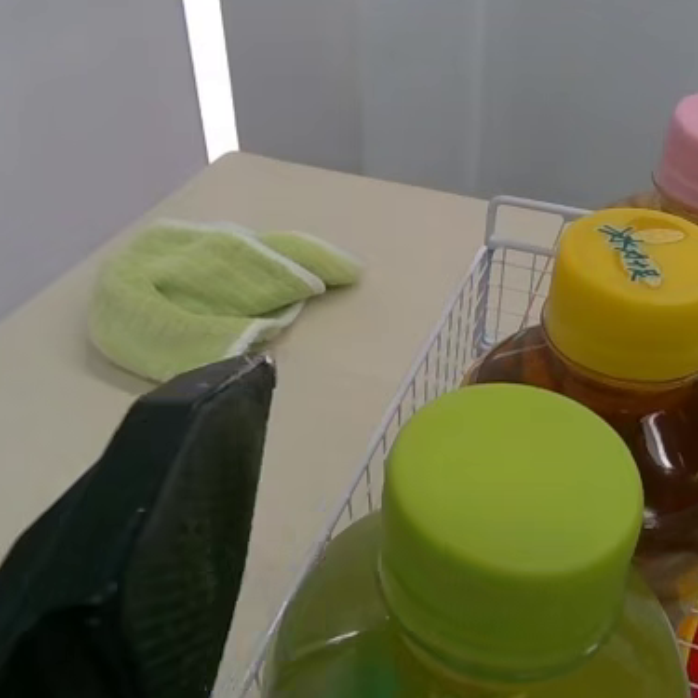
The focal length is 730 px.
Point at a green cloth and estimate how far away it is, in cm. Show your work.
Position in the image: (194, 295)
Edge pixels: (90, 325), (330, 243)
Apparent span = sqrt((330 - 90)^2 + (325 - 243)^2) = 254 px
Actual span ≈ 17.8 cm
Distance = focal length * actual span / apparent span = 730 * 17.8 / 254 = 51.2 cm
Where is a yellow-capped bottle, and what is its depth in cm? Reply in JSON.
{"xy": [624, 341], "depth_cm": 12.0}
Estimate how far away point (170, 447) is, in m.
0.069
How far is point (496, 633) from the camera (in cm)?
7.3
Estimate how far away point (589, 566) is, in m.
0.071
